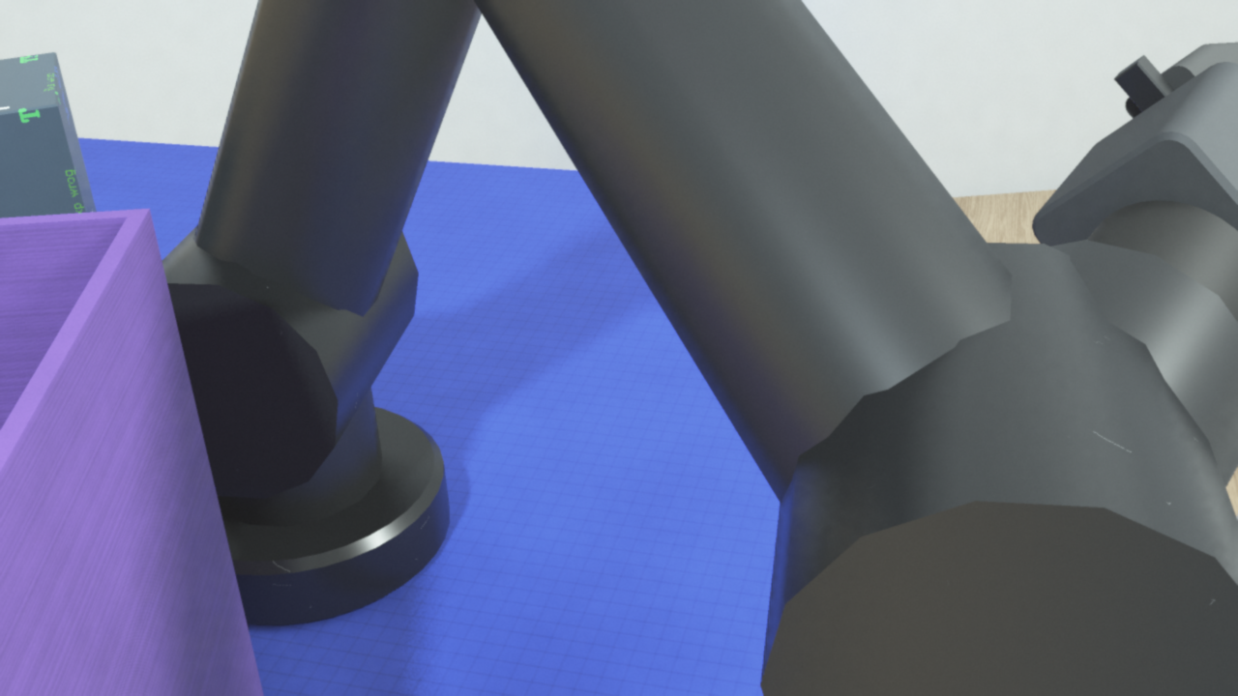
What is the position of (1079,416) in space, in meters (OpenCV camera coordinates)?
(0.091, 0.014, 0.273)

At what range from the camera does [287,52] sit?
0.48 meters

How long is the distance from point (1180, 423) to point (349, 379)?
33.7 centimetres

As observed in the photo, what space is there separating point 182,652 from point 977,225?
8.930ft

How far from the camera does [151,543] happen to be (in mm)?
409

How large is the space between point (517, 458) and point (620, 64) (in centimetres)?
36.6

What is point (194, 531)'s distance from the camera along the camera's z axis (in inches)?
17.94

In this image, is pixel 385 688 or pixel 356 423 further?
pixel 356 423

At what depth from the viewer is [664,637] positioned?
57.3cm

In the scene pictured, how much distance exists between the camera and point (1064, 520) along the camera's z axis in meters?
0.25

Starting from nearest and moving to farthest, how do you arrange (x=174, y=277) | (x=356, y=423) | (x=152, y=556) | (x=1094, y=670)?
(x=1094, y=670) < (x=152, y=556) < (x=174, y=277) < (x=356, y=423)

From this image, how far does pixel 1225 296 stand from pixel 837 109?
0.11m

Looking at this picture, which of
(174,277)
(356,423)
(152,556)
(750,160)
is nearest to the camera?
(750,160)

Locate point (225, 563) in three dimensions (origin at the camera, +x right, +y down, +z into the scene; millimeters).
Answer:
(-140, 77, 492)

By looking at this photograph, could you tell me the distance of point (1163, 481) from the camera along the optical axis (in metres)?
0.26

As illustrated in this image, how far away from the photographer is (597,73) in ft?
1.17

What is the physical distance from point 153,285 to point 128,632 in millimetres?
109

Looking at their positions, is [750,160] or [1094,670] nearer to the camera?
[1094,670]

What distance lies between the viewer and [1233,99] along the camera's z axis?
0.38 metres

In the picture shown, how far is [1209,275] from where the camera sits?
0.35 metres

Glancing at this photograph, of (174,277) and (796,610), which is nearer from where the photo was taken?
(796,610)

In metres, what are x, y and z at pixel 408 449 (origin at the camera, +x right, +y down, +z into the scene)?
(-0.098, 0.047, 0.639)

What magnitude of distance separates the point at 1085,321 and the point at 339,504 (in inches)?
14.69
